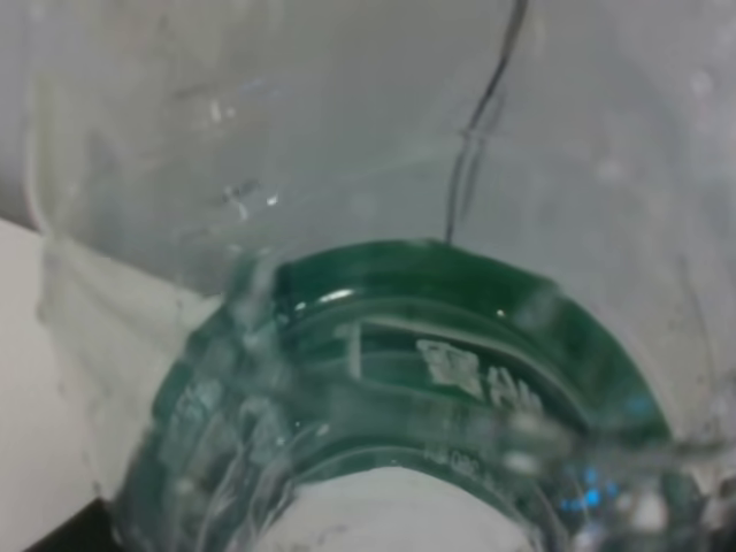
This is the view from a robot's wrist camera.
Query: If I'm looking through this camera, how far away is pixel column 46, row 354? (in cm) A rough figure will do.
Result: About 31 cm
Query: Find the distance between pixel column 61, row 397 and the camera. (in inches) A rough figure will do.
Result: About 12 in
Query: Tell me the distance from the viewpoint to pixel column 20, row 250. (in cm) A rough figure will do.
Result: About 37 cm
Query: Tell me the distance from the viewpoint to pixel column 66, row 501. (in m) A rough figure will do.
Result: About 0.25 m
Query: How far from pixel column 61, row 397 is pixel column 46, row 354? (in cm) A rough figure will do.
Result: About 3 cm
